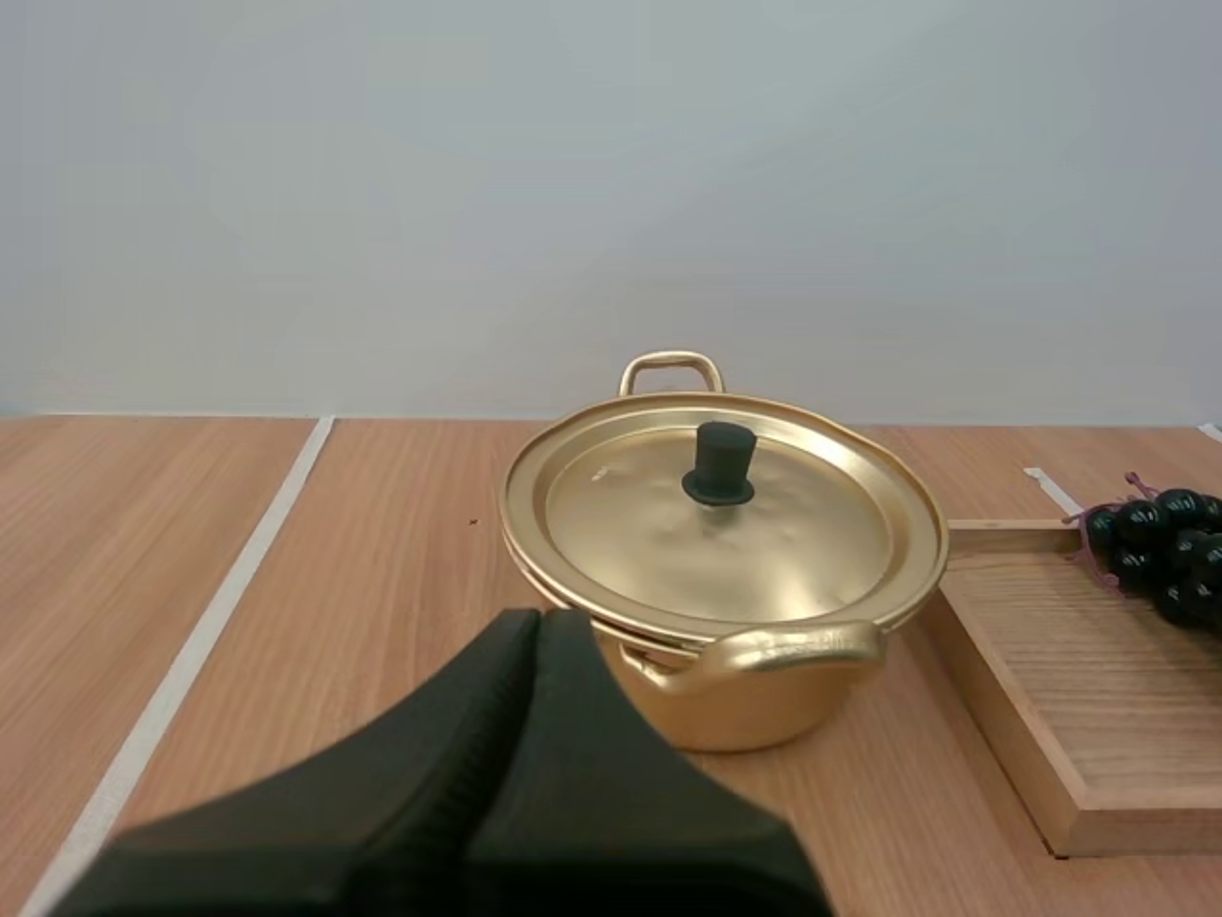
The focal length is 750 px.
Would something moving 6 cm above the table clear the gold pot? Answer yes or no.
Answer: no
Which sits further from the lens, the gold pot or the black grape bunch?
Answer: the black grape bunch
